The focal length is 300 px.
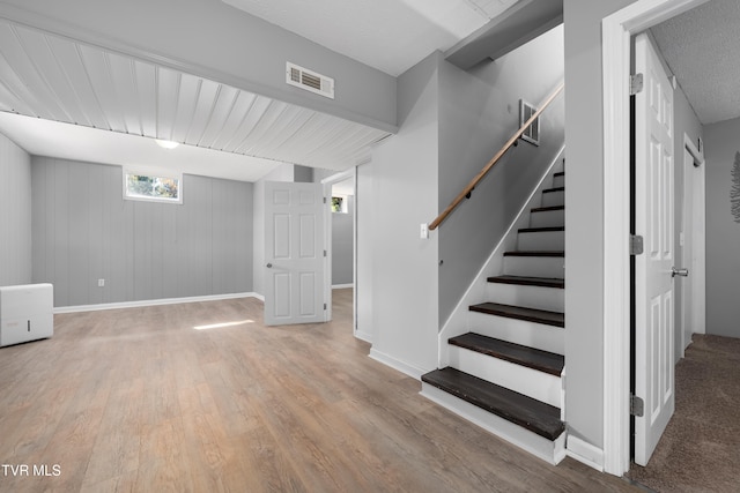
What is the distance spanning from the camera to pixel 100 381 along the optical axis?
2.45 m

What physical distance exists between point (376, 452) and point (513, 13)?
9.16ft

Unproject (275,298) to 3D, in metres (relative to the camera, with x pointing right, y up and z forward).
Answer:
(-1.35, -0.75, 4.29)

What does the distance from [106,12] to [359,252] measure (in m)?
2.98

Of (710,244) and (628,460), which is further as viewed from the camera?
(710,244)

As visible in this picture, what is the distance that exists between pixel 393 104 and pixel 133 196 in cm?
551

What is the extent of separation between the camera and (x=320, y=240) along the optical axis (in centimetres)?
454

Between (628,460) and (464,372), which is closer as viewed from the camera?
(628,460)

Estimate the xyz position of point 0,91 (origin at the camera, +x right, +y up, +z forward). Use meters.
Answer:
(-2.32, 0.97, 1.88)

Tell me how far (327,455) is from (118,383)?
78.5 inches

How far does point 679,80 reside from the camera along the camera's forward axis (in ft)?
7.57

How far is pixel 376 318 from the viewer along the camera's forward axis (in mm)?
2980

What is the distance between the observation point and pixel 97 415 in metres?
1.95

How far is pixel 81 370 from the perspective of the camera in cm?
268

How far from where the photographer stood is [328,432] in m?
1.77

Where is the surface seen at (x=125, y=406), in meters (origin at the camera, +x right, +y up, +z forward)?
(-1.68, -1.11, 2.06)

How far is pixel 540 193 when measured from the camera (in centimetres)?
328

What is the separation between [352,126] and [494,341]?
2.09 m

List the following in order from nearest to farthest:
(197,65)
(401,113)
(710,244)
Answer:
(197,65) → (401,113) → (710,244)

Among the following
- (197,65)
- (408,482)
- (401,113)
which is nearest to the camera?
(408,482)

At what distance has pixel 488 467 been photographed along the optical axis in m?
1.47

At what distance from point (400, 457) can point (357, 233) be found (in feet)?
8.98
